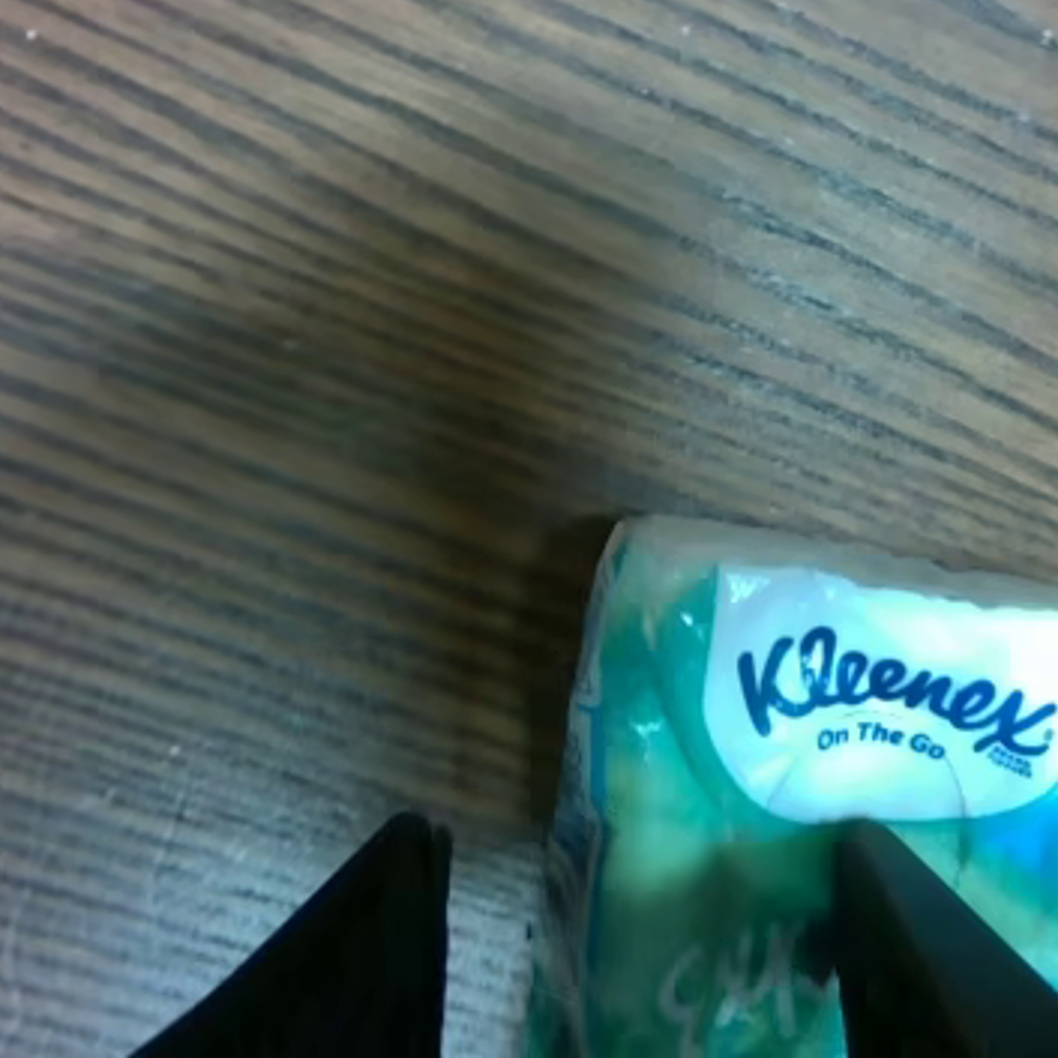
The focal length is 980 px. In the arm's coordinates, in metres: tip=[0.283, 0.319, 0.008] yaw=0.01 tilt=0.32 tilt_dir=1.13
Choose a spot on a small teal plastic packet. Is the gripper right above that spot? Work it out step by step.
Small teal plastic packet: at (825, 681)
Going straight down, the gripper lands at: (664, 870)
Gap right in the image ≈ 0.013 m
Gap up in the image ≈ 0.022 m
Image right, in the arm's axes = (cos(yaw), sin(yaw)) = (cos(0.01), sin(0.01)) = (1.000, 0.010)
Image up, in the arm's axes = (-sin(yaw), cos(yaw)) = (-0.010, 1.000)
Move = gap right × image right + gap up × image up = 0.013 × (1.000, 0.010) + 0.022 × (-0.010, 1.000) = (0.013, 0.022) m
Goal = tip + move = (0.283, 0.319) + (0.013, 0.022) = (0.296, 0.341) m
Distance to move = √(0.013² + 0.022²) = 0.026 m
Lined up (within 0.02 m)? 0.026 ≥ 0.02, so no
